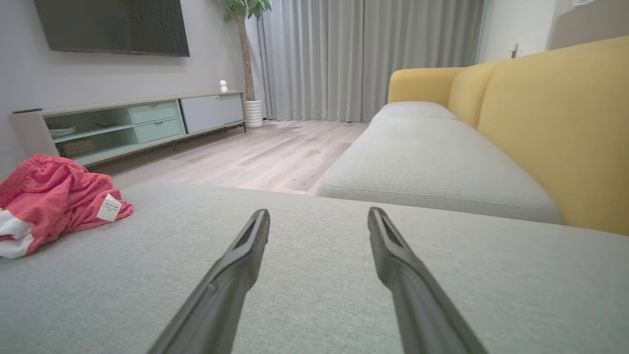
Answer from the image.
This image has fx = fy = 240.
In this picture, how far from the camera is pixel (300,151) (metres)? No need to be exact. ~2.20 metres
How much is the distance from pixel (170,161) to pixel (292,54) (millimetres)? ~2555 millimetres
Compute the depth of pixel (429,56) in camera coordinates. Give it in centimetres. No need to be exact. ~304 centimetres
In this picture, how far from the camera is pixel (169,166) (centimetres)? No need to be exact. ~193 centimetres
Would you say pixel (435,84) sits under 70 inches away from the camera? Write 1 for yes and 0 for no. 0
